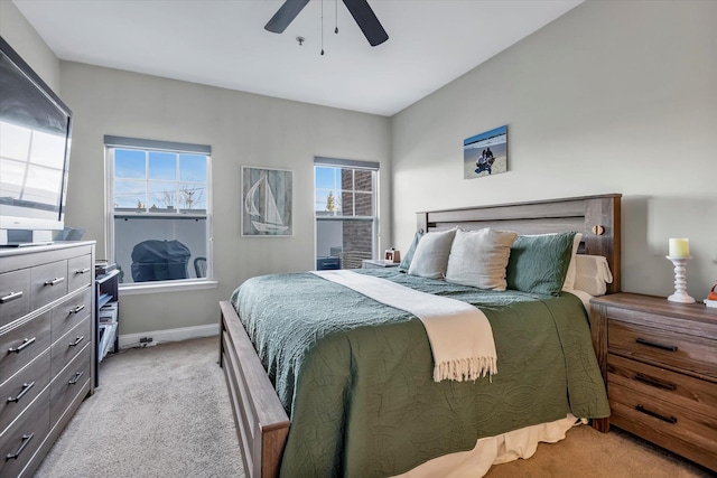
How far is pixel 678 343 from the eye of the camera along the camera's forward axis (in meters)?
1.62

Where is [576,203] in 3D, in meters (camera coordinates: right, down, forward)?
(1.52, -0.25, 2.39)

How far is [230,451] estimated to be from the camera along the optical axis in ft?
5.77

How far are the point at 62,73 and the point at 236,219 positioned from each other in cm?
198

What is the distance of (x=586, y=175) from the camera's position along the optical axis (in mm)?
2461

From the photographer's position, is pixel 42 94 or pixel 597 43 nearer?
pixel 42 94

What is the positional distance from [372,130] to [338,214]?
47.8 inches

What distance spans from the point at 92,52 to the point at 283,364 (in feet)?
10.9

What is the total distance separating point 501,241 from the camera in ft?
7.72

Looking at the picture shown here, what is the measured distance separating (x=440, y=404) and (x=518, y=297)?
84 centimetres

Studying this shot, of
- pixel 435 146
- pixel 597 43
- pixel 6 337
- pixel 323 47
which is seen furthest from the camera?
pixel 435 146

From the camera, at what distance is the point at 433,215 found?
3.76 m

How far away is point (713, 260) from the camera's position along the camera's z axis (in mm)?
1852

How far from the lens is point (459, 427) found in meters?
1.49

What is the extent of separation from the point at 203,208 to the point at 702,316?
3.96m

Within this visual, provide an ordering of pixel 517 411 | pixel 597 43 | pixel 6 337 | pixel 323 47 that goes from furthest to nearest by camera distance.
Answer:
pixel 323 47, pixel 597 43, pixel 517 411, pixel 6 337

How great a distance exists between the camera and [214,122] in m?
3.69

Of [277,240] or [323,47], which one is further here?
[277,240]

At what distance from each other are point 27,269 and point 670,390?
296cm

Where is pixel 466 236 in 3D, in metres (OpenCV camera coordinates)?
(0.81, -0.02, 2.58)

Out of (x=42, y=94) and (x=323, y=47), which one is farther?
(x=323, y=47)

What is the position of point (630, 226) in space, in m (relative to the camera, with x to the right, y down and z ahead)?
(1.74, -0.08, 2.21)

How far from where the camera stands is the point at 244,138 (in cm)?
383
